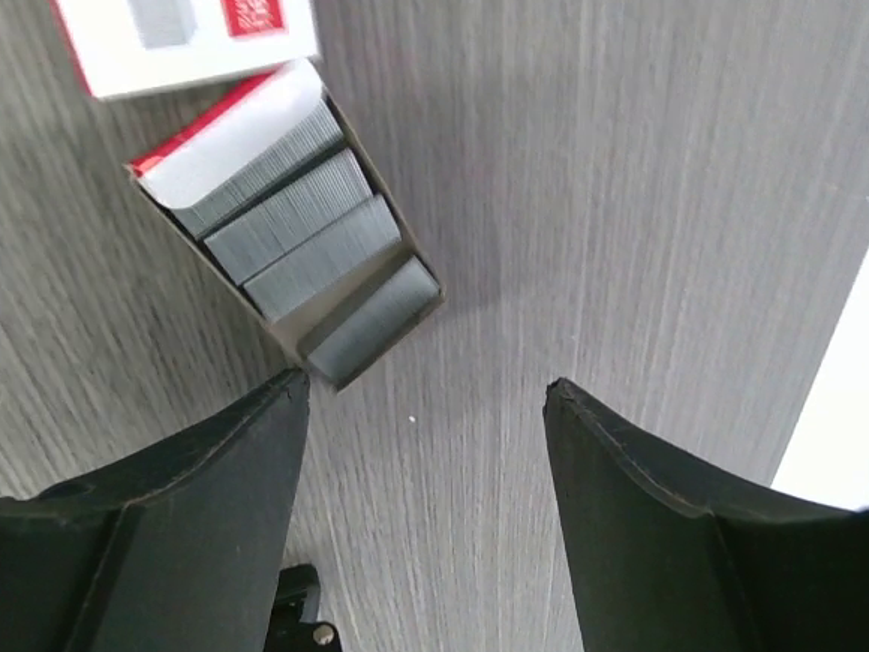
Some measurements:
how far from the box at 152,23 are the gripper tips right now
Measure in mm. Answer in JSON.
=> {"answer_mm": 96}
